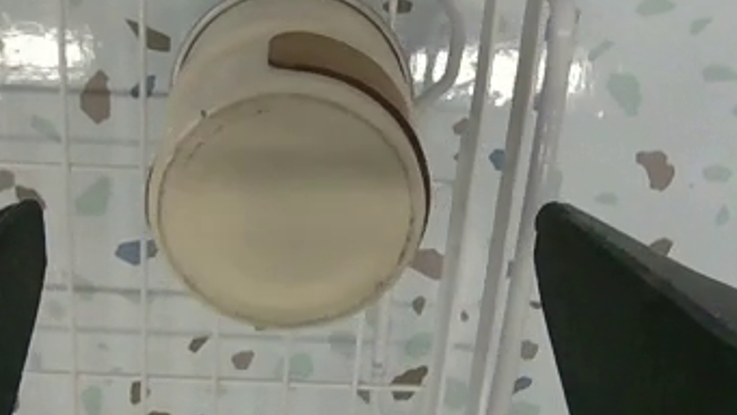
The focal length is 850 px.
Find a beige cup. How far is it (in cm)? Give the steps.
Location: (290, 191)
Endpoints: (158, 154), (422, 154)
Size in pixels = 422 - 158 = 264 px
Actual size ≈ 6.0 cm
Depth = focal length * actual size / size in pixels = 850 * 6.0 / 264 = 19.3 cm
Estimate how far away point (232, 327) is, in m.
0.359
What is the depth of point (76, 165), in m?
0.334
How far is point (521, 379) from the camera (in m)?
0.366
